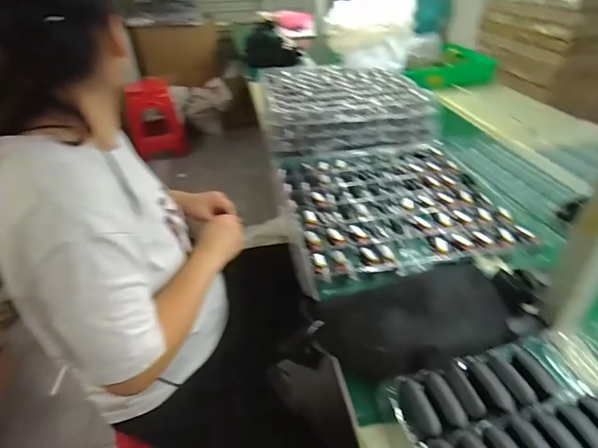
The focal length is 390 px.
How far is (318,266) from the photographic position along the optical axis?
670 millimetres

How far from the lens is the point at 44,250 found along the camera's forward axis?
472mm

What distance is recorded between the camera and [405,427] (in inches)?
16.92

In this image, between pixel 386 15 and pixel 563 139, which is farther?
pixel 386 15

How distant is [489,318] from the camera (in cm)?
52.8

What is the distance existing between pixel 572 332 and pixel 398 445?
0.310 m

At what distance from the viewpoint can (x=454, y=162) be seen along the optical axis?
982 mm

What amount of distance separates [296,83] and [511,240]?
834 mm

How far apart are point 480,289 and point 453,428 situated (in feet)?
0.650

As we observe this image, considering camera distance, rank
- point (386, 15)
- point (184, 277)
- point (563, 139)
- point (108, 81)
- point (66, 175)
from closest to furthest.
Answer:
1. point (66, 175)
2. point (108, 81)
3. point (184, 277)
4. point (563, 139)
5. point (386, 15)

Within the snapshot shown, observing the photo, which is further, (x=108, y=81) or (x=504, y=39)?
(x=504, y=39)

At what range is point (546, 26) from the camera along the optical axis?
1762 millimetres

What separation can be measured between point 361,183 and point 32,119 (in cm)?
62.6

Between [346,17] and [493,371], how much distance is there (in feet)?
4.970

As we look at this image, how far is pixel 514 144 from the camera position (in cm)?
107.5

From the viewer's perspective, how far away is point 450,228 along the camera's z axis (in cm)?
74.8

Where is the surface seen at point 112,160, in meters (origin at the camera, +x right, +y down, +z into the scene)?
(-0.265, -0.090, 0.561)

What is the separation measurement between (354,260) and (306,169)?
1.092 feet

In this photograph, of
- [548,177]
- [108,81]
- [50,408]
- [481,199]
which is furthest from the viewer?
[50,408]

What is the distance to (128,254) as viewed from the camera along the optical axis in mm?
505

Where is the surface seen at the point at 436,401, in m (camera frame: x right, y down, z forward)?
(0.159, 0.205, 0.447)

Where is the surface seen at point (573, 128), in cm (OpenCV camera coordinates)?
(79.1, -27.6, 111.1)

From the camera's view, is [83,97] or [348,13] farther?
[348,13]
